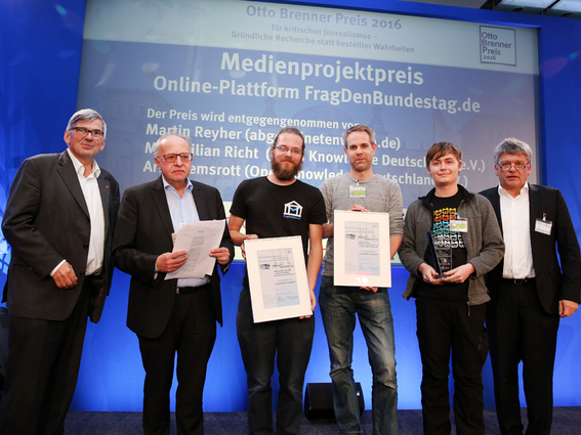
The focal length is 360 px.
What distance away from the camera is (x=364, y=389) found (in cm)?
327

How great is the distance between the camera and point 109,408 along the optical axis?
117 inches

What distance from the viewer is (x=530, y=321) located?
7.90 ft

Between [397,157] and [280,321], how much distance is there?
85.2 inches

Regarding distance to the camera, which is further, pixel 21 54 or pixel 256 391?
pixel 21 54

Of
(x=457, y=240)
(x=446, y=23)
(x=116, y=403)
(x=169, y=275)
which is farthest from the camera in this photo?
(x=446, y=23)

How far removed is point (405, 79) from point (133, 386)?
3.81m

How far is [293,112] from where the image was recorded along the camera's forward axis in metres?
3.43

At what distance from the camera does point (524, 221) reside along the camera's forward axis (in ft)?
8.28

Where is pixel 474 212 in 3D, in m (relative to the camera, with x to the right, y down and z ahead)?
(1.19, -0.03, 2.35)

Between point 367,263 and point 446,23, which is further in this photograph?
point 446,23

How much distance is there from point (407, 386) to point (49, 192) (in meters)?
3.22

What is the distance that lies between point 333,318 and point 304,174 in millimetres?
1532

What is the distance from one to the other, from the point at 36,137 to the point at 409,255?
3182mm

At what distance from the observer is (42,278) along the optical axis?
185 centimetres

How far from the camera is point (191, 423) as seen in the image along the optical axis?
2067 millimetres

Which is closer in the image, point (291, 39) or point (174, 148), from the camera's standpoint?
point (174, 148)

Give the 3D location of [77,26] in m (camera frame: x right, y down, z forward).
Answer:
(-1.93, -1.73, 3.19)

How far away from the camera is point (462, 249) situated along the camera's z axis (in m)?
2.32

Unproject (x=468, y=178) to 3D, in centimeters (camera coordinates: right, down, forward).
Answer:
(176, -39, 360)

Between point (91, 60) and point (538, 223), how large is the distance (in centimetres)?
388

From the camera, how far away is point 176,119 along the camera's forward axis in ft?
10.8

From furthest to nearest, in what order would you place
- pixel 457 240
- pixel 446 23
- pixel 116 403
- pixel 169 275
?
pixel 446 23, pixel 116 403, pixel 457 240, pixel 169 275
